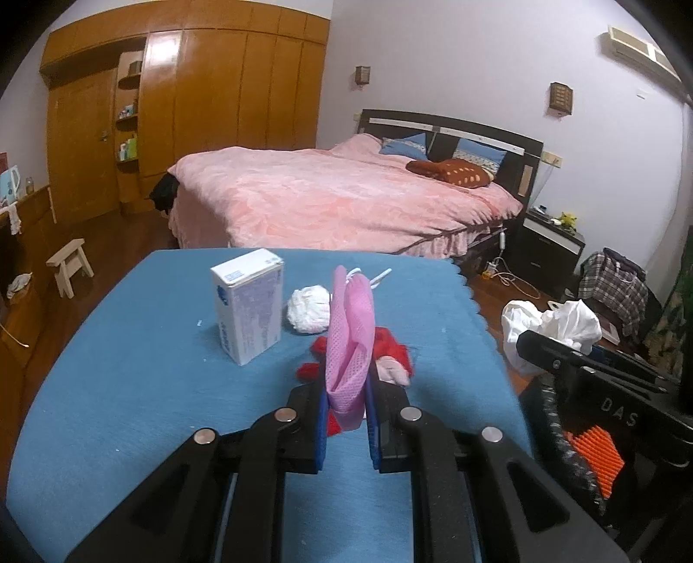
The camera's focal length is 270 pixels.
Operator: Guess how far the upright white box at pixel column 248, row 303 is from the lens.
Robot: around 20.7 centimetres
Operator: Guess how far the blue table cover at pixel column 130, row 368 is from the lens.
Robot: around 20.7 centimetres
Operator: Guess how far the white crumpled ball at pixel column 308, row 310 is from the lens.
Robot: around 28.0 centimetres
Operator: Guess how far the point at column 494, row 436 is from the lens.
Robot: around 6.2 centimetres
Operator: Guess how far the dark nightstand at pixel column 549, row 242 is from the lens.
Robot: around 135.2 centimetres
Operator: Guess how far the point at column 227, row 86 is from the lens.
Robot: around 198.3 centimetres
